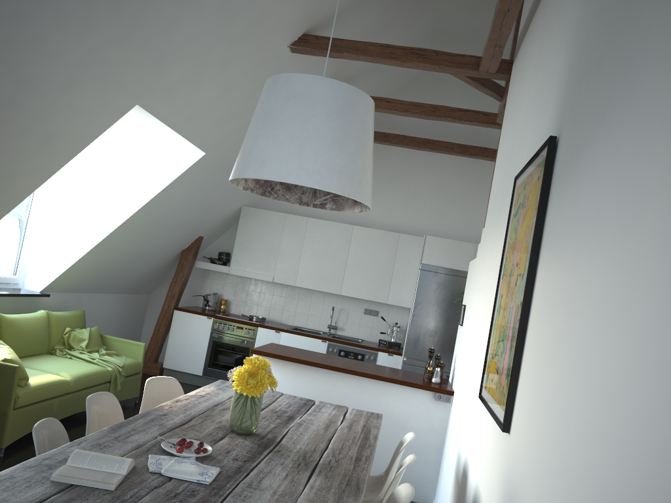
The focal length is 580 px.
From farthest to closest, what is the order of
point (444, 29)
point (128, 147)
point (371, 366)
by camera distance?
point (444, 29) → point (128, 147) → point (371, 366)

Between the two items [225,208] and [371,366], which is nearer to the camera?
[371,366]

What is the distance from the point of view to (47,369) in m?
4.78

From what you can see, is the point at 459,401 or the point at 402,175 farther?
the point at 402,175

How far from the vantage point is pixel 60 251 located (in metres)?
5.76

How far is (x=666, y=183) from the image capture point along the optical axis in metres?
1.17

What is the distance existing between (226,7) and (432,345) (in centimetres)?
444

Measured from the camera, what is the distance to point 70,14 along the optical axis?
10.3 feet

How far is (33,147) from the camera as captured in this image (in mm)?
3862

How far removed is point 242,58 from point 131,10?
1324 millimetres

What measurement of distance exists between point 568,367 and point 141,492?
139cm

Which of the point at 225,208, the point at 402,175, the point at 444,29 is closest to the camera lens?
the point at 444,29

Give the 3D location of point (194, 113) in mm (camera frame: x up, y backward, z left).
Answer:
(1158, -4879, 1180)

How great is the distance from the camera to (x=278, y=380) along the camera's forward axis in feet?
15.8

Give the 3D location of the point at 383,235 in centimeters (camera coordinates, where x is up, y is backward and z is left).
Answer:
(20, -737, -61)

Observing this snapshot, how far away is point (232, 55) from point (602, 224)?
12.0ft

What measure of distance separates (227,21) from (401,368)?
440 centimetres

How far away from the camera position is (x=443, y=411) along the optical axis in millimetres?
4622

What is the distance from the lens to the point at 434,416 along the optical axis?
4.63 meters

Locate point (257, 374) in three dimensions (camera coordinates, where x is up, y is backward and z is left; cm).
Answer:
(-58, -275, 37)

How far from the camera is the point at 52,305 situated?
5.99m

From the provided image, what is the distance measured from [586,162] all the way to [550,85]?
1053 millimetres

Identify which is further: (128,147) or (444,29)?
(444,29)
